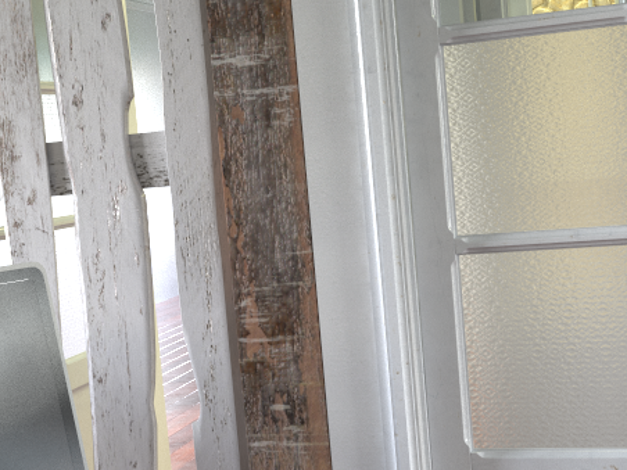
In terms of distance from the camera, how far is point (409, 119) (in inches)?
96.3

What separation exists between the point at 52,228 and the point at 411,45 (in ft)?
2.90

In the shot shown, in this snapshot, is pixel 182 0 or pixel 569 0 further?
pixel 182 0

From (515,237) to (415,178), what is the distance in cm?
23

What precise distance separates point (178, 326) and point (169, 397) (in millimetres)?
2929

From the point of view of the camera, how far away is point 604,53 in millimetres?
2352

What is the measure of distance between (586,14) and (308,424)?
38.2 inches

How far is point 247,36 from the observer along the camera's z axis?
248 centimetres

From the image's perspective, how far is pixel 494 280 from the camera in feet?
8.03

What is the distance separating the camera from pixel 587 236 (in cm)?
238

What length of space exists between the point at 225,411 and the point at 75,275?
150 centimetres

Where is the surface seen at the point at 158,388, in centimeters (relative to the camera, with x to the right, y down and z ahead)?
(-55, 54, 431)

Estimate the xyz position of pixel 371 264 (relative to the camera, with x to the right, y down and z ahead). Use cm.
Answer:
(11, 6, 244)

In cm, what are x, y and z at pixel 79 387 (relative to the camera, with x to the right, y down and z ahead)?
(-76, 49, 393)

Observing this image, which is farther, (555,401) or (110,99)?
(110,99)

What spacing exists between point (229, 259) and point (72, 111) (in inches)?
18.7

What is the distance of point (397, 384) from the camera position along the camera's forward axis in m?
2.43

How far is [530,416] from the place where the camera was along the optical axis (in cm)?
245

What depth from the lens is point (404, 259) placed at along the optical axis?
7.98ft

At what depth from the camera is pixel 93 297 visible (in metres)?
2.67

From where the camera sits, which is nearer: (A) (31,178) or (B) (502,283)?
(B) (502,283)
